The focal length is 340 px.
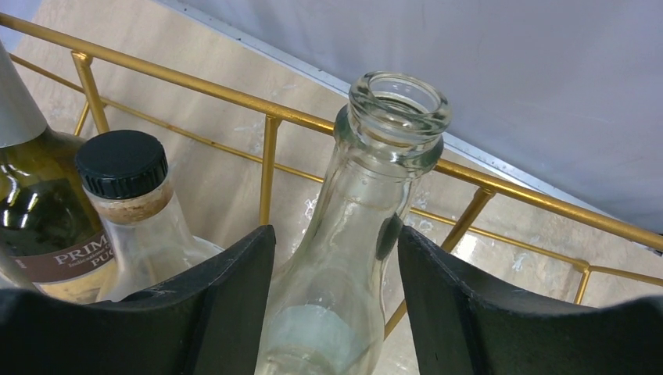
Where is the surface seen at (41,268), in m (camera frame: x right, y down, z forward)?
(-0.160, 0.041, 0.181)

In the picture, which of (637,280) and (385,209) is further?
(637,280)

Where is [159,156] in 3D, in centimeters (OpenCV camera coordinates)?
(-6.4, -1.3, 12.2)

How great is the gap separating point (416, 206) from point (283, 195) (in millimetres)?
129

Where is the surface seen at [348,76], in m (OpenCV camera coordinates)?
(0.011, -0.121, 0.354)

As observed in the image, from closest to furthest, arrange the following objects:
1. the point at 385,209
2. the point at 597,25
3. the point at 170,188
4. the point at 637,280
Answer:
the point at 385,209 < the point at 170,188 < the point at 597,25 < the point at 637,280

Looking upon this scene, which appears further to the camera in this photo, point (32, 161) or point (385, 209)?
point (32, 161)

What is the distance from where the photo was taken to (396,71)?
11.70 inches

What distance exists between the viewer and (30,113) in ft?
0.508

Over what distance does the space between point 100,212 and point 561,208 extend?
0.165 metres

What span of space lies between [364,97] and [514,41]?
0.503ft

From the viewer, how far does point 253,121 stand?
1.119 feet

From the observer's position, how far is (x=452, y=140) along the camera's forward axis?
334 millimetres

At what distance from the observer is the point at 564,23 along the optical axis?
0.165 meters

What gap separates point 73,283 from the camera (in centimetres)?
19.6

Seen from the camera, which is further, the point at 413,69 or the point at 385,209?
the point at 413,69

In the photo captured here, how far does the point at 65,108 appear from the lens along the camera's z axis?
354 millimetres

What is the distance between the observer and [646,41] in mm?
153

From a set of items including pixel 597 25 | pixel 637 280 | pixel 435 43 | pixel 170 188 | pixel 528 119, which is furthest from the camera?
pixel 637 280

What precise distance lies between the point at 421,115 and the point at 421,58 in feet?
0.629

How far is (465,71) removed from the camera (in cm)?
24.5

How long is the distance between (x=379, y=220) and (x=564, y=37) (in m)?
0.150

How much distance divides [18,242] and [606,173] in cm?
40.0
